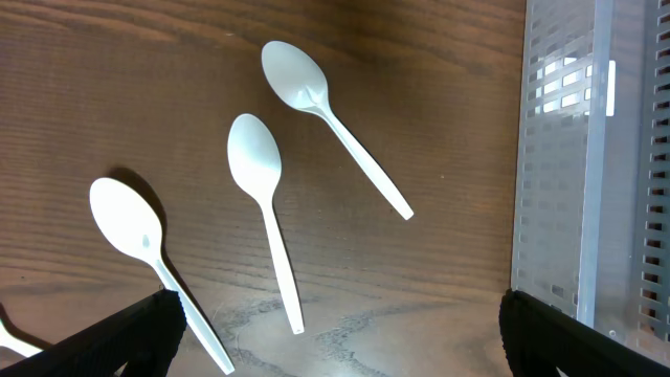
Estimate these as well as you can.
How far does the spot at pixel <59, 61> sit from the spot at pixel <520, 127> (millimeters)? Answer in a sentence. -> The actual distance between the spot at pixel <520, 127> and the spot at pixel <59, 61> is close to 346 millimetres.
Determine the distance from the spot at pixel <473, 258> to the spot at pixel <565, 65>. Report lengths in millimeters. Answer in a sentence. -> The distance from the spot at pixel <473, 258> to the spot at pixel <565, 65> is 151 millimetres.
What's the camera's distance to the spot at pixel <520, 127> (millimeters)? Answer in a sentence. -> From the lens, the spot at pixel <520, 127> is about 267 millimetres away.
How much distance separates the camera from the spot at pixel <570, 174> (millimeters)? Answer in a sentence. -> The distance between the lens and the spot at pixel <570, 174> is 221 millimetres.
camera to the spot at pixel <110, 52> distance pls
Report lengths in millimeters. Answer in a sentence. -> Judging by eye, the spot at pixel <110, 52> is 242 millimetres from the camera.
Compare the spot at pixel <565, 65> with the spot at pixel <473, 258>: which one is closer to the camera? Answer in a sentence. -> Of the two, the spot at pixel <565, 65> and the spot at pixel <473, 258>, the one nearest the camera is the spot at pixel <565, 65>.
